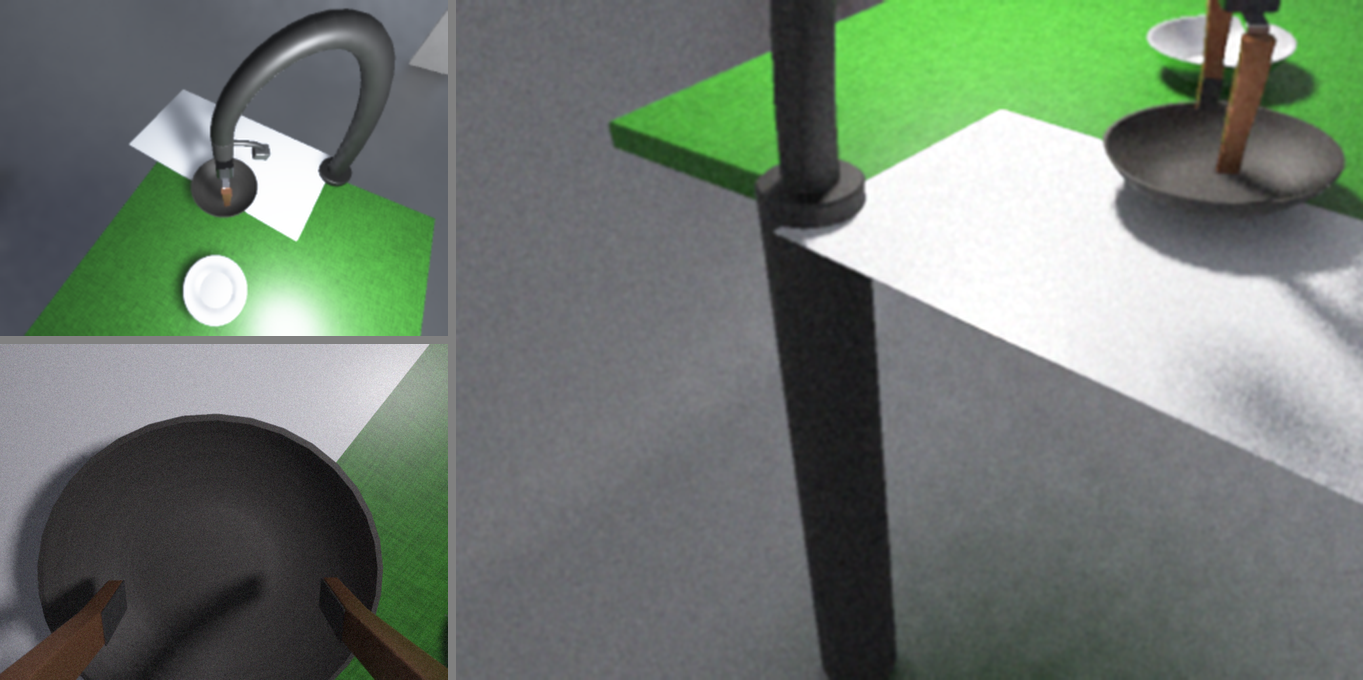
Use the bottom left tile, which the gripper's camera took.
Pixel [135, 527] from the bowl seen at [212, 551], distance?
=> Close to 5.0 cm.
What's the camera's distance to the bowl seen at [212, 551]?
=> Depth: 18.6 cm.
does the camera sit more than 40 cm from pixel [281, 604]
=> No
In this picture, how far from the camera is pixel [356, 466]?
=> It's about 18.1 cm away.
